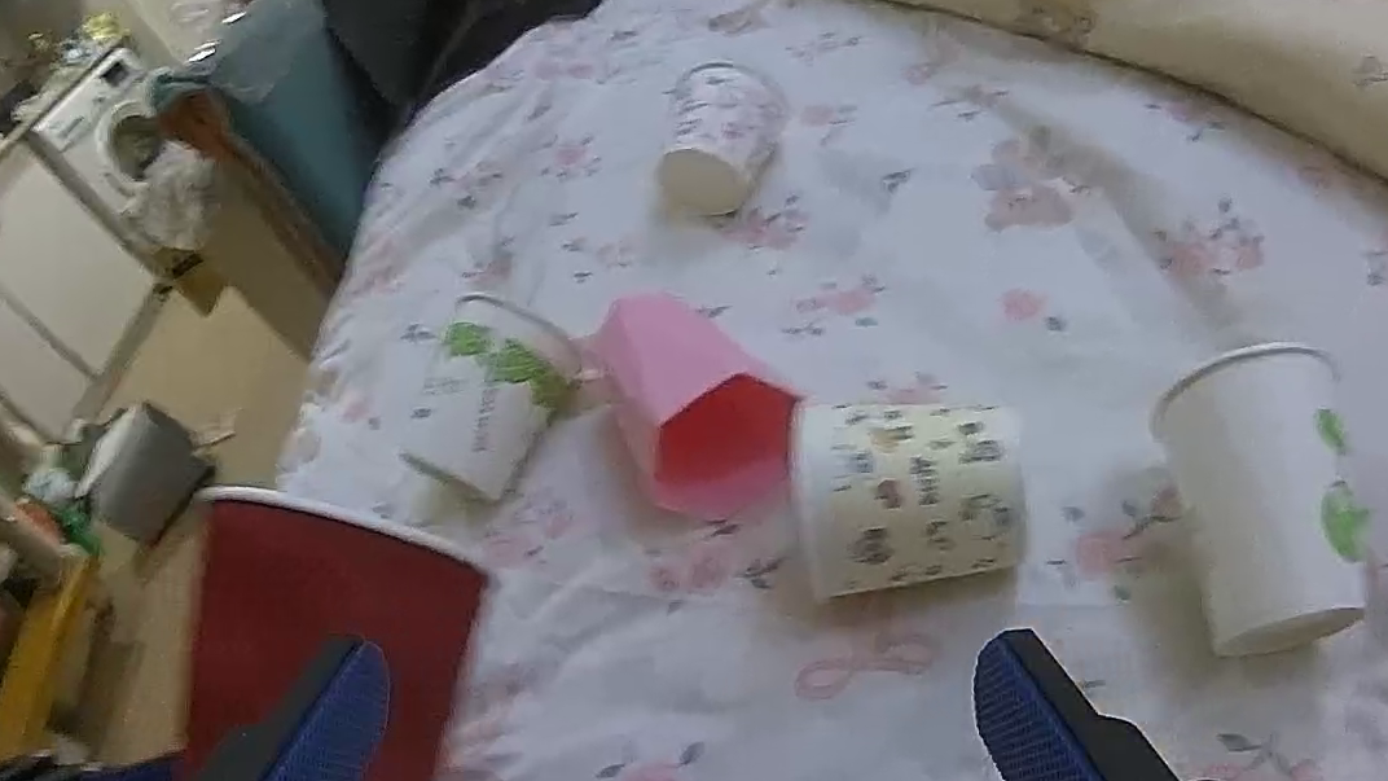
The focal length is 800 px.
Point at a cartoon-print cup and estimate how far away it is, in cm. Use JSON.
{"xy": [903, 492], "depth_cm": 23.3}
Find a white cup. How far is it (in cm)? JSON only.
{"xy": [1255, 434], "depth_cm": 18.8}
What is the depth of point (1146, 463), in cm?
26.1
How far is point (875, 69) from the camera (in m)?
0.488
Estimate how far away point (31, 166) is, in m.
1.864
